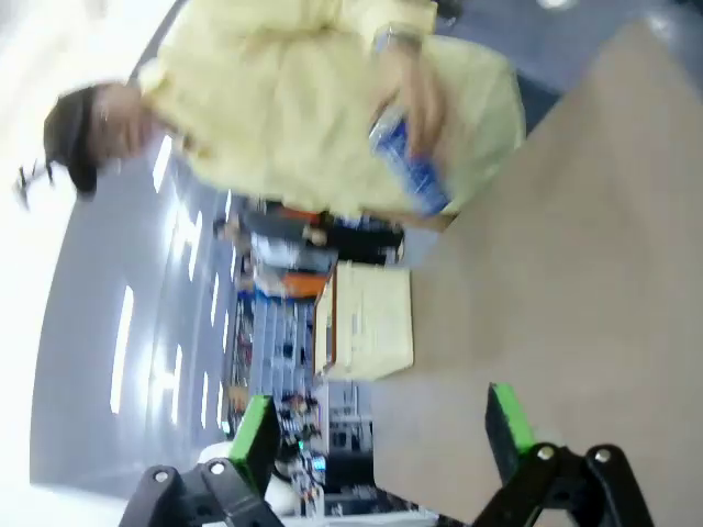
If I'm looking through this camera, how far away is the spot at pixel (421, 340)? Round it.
That's 89 centimeters.
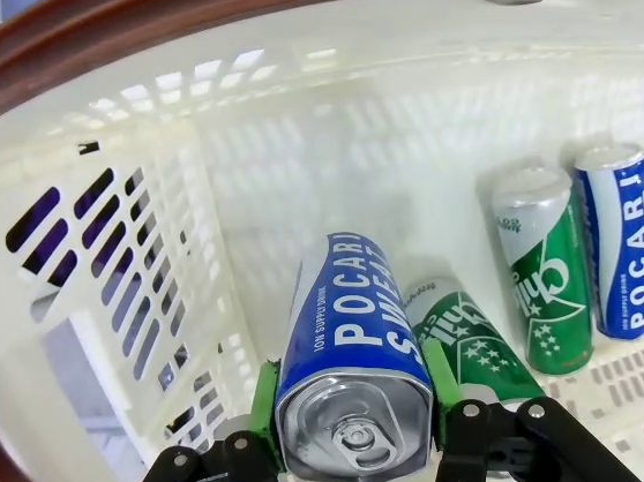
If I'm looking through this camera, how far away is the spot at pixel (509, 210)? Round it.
That's 23 centimeters.
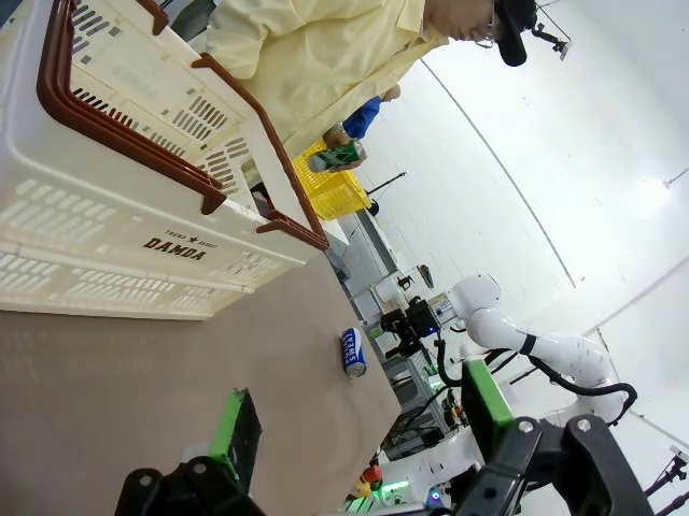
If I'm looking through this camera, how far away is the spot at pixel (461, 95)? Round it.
That's 393 centimeters.
